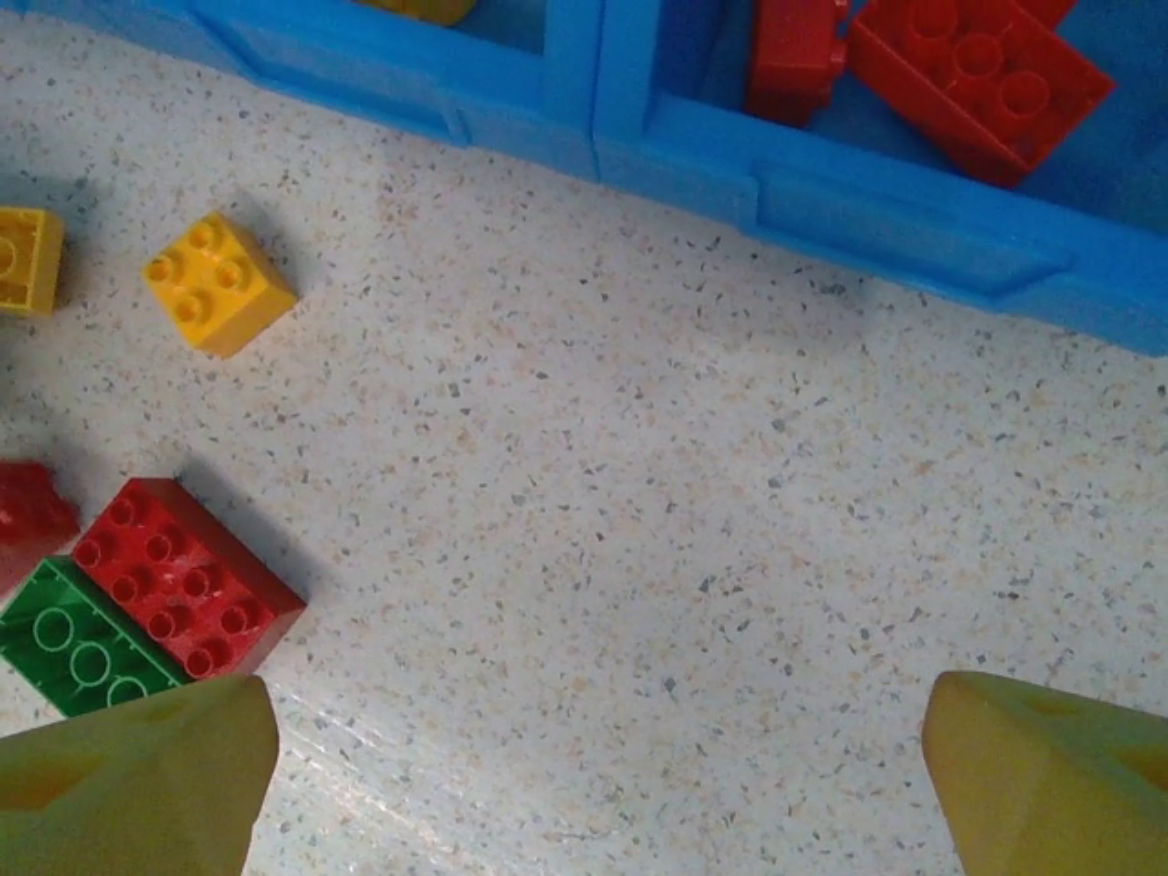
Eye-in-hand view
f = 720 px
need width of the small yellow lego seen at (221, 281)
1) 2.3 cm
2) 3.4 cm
2)

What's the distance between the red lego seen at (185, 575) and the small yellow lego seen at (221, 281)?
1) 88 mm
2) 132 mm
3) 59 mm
1)

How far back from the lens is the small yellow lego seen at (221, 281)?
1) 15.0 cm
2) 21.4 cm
2)

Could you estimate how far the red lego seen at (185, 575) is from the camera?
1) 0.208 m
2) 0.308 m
1)

